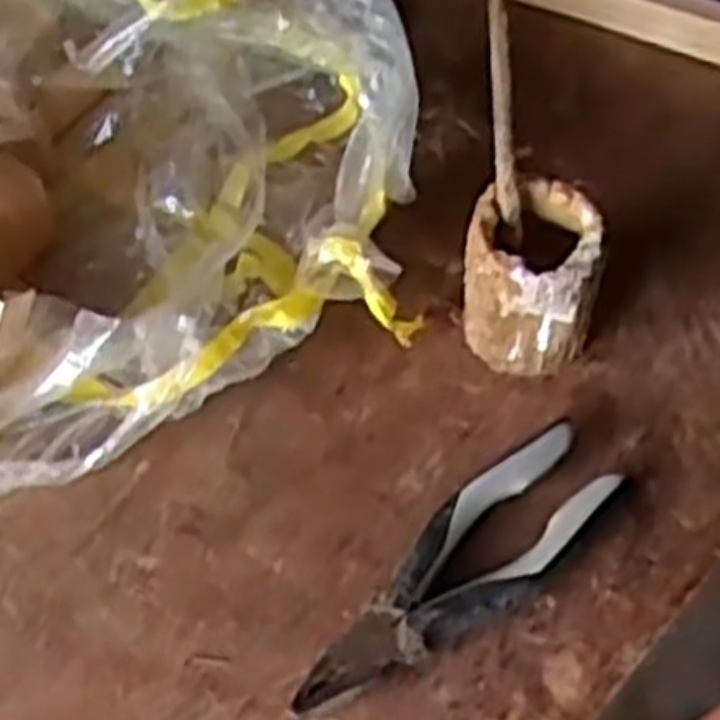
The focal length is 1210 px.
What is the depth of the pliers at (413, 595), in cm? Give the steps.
Opposite edges: (574, 430), (299, 715)
True size parallel to the image plane ≈ 19.0 cm
Size in pixels = sqrt((574 - 299)^2 + (715 - 430)^2) = 396 px
Distance = focal length * true size / size in pixels = 1210 * 19.0 / 396 = 58.1 cm
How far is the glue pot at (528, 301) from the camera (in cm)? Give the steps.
Opposite edges: (533, 177), (533, 378)
True size parallel to the image plane ≈ 10.4 cm
Size in pixels = 378 - 177 = 201 px
Distance = focal length * true size / size in pixels = 1210 * 10.4 / 201 = 62.6 cm
